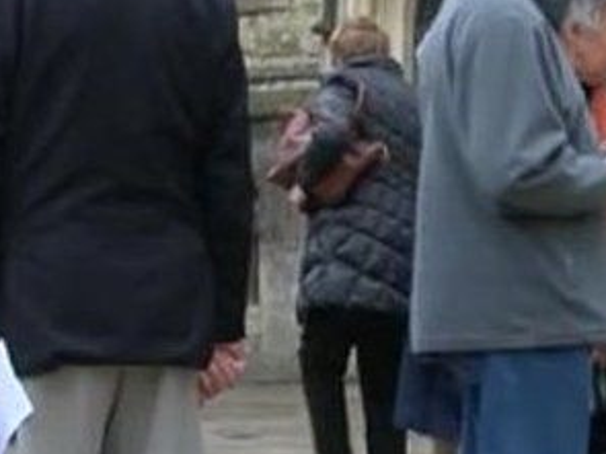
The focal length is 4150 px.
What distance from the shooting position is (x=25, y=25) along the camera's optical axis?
7.84 m

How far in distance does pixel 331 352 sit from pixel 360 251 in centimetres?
40

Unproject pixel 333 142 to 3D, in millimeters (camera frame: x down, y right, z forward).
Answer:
(-283, 104, 13990)

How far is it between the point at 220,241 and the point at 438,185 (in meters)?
0.54

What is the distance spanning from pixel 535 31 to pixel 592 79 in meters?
1.72

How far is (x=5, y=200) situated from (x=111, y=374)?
1.26 ft

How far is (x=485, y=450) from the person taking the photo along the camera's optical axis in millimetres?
8166

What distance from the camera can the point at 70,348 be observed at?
7745 millimetres

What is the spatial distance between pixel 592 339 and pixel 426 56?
67 cm

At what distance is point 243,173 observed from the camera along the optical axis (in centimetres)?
799

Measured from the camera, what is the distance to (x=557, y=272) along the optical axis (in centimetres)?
818

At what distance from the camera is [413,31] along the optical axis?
76.5 feet

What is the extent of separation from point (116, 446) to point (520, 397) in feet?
2.66

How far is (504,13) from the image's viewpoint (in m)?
8.19

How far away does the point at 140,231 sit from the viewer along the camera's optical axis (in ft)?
25.7

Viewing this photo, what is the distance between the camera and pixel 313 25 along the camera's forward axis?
23.9 metres

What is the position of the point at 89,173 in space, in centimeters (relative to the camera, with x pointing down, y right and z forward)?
(-10, -40, 780)

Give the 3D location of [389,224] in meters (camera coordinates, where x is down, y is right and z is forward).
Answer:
(-0.01, 0.29, 13.96)
